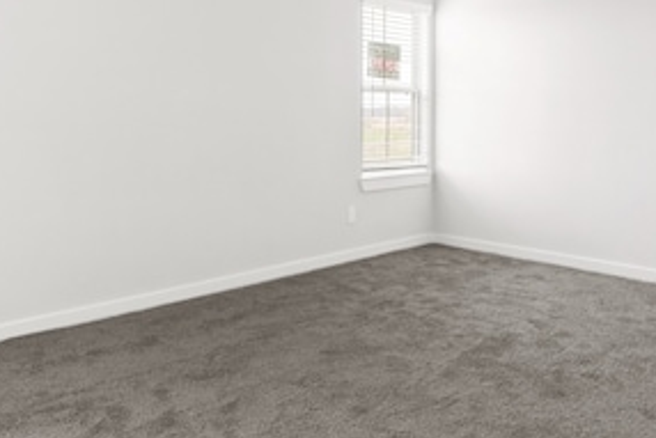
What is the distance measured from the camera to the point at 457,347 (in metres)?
3.43

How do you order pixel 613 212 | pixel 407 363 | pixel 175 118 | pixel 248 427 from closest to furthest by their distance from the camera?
pixel 248 427
pixel 407 363
pixel 175 118
pixel 613 212

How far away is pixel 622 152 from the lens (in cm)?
474

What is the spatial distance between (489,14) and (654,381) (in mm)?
3173

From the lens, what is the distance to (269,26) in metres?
4.38

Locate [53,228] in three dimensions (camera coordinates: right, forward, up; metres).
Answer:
(-1.40, 3.50, -0.04)

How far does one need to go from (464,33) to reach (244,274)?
2.66 meters

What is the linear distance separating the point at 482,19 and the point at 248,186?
2.39 meters

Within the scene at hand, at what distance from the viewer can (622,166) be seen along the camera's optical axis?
4.76 metres

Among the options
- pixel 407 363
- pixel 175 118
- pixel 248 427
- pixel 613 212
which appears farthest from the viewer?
pixel 613 212

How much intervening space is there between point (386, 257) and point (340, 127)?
106 cm

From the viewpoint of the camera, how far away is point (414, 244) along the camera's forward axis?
569 centimetres

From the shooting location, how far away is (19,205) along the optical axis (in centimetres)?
335

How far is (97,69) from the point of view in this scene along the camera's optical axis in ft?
11.6

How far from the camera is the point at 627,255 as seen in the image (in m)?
4.84

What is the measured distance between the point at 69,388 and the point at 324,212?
2.42m

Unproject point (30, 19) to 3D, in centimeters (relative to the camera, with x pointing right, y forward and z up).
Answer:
(-147, 324, 99)

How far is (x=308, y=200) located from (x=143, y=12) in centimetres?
175

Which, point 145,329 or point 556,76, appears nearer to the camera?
point 145,329

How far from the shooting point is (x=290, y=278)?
15.3 feet

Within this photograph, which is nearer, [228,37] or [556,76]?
[228,37]

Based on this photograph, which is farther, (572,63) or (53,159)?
(572,63)

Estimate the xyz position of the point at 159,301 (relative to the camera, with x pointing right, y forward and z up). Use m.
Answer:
(-0.97, 4.01, -0.45)
